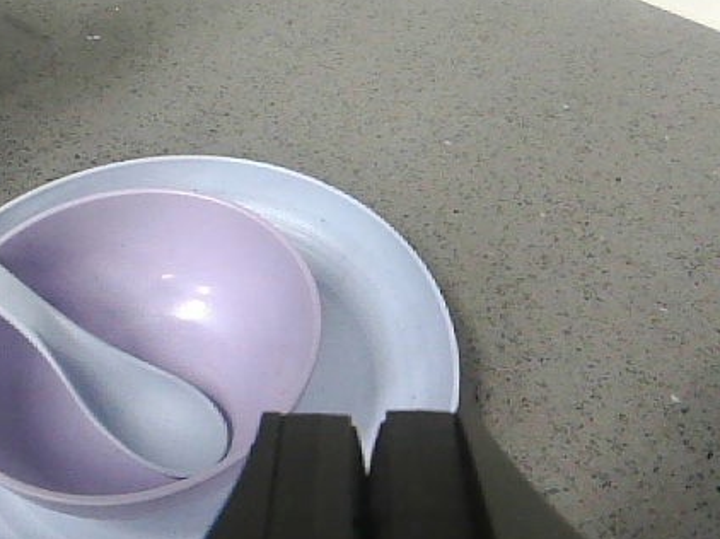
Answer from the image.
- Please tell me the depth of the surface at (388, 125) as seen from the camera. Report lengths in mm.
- 482 millimetres.
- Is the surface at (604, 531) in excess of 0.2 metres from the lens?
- Yes.
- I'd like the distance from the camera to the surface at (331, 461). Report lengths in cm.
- 9.8 centimetres.
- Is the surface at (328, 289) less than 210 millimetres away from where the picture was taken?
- No.
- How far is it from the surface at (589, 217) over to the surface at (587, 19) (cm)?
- 19.3 centimetres.
